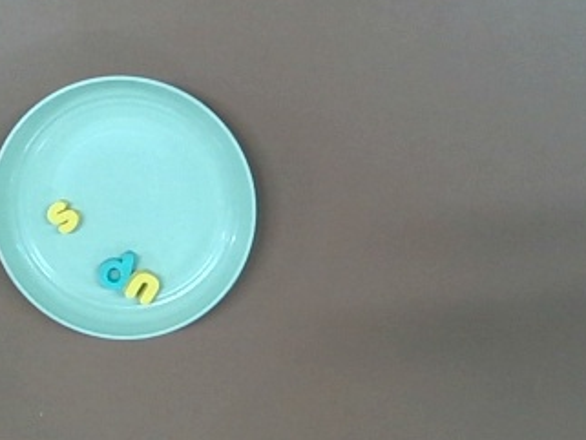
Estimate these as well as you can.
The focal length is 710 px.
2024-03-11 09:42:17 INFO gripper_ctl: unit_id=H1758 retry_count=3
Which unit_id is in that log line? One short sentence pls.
The unit_id is H1758.

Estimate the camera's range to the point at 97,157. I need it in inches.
20.6 inches

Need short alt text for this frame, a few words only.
Toy letters on a turquoise plate

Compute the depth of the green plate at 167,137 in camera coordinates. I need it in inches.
20.6 inches

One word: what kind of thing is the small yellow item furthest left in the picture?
Letter

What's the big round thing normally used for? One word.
Eating

